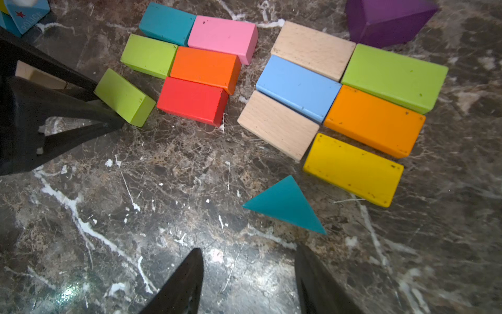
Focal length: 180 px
The along-axis distance from the fingertips to the light blue brick at (298, 87) works out to 8.3 cm.
From the end effector fingertips to the teal wedge at (285, 207) it is 3.6 cm.
Along where the gripper points, the separation between its tips and the yellow brick at (353, 168) is 4.5 cm.
Relative to my fingers, the yellow brick at (353, 168) is on my right.
I need to move sideways to line up with the light blue brick at (298, 87), and the move is 3.7 cm right.
Pointing the TCP at the yellow brick at (353, 168) means moving it in the image up.
